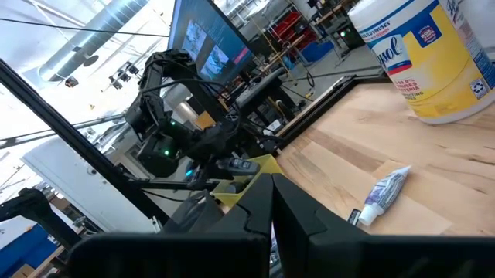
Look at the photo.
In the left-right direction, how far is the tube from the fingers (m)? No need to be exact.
0.17 to the right
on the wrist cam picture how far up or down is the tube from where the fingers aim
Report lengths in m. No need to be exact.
0.12 down
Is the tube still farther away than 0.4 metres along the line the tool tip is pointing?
no
